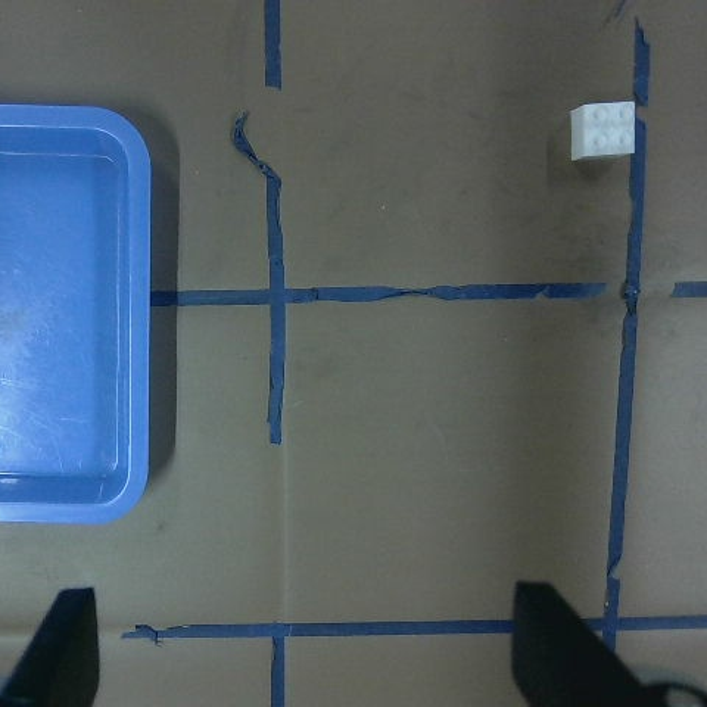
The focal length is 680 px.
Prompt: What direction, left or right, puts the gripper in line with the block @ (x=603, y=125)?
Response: Right.

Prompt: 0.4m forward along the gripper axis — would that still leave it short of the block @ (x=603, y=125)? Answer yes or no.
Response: No.

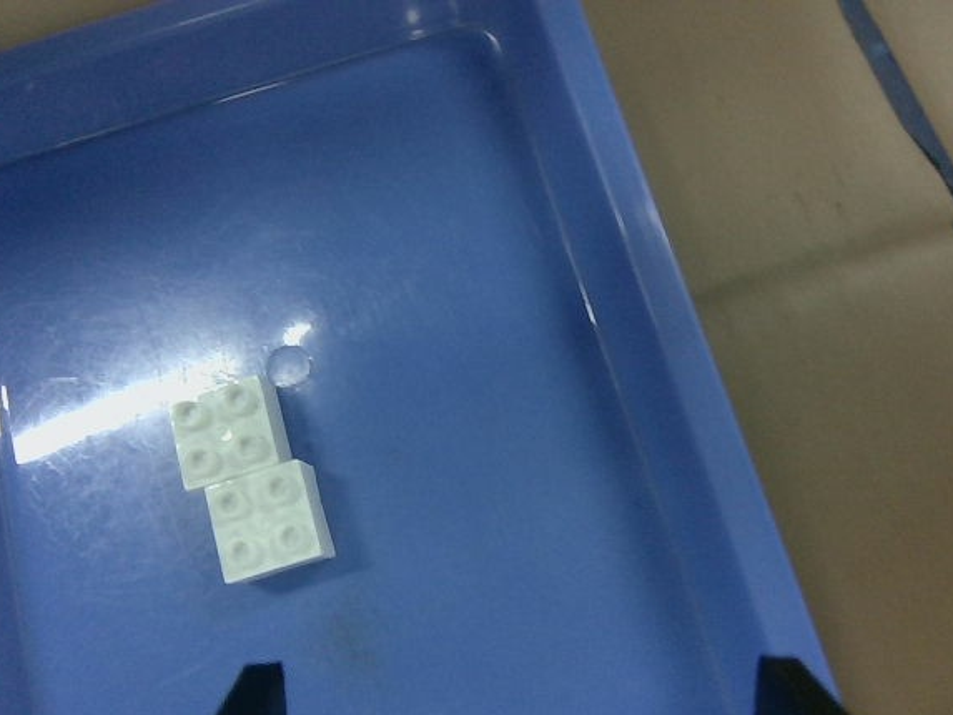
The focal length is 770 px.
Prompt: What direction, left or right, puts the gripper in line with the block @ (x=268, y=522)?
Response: Left.

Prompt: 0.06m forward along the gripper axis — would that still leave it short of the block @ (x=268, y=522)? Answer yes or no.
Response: Yes.

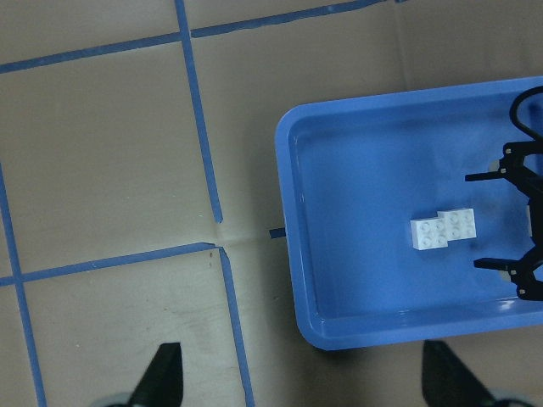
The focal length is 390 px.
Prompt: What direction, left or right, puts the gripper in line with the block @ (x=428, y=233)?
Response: Right.

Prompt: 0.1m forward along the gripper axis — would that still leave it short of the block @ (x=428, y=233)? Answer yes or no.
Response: Yes.

